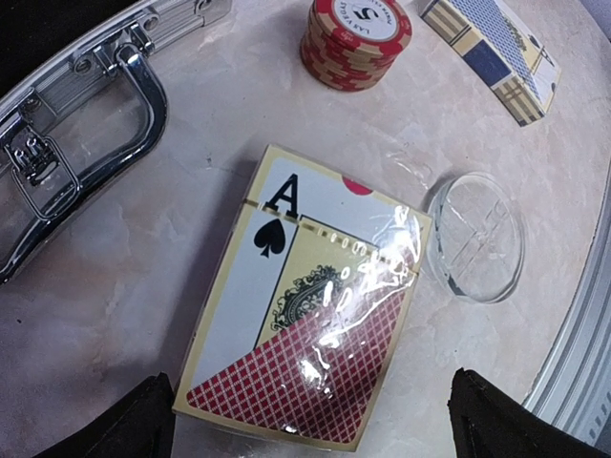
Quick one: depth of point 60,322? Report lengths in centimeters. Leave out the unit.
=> 9.8
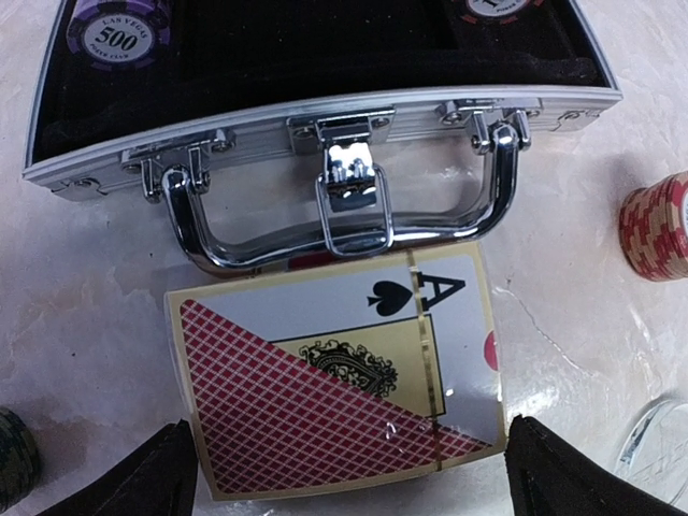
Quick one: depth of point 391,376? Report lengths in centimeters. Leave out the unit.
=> 9.8
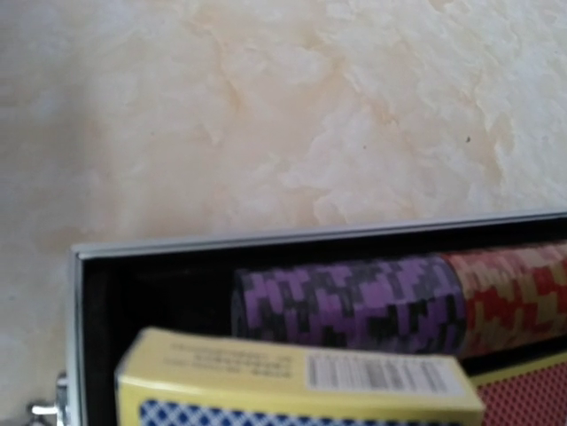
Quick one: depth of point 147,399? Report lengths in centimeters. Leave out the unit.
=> 7.4
